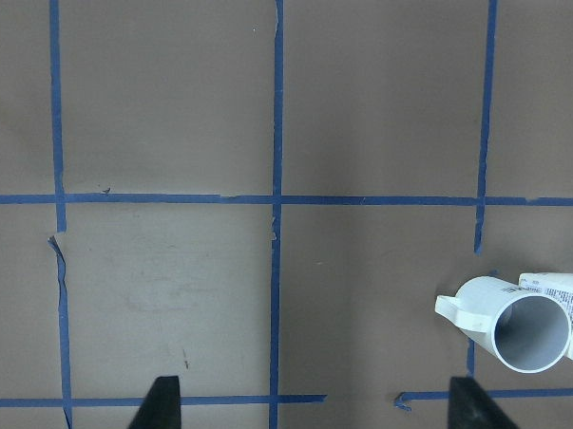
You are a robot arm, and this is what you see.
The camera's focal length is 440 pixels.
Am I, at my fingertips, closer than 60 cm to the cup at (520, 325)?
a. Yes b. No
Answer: a
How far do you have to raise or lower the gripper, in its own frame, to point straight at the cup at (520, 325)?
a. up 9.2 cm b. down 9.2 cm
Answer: b
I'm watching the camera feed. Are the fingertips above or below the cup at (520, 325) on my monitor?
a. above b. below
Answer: b
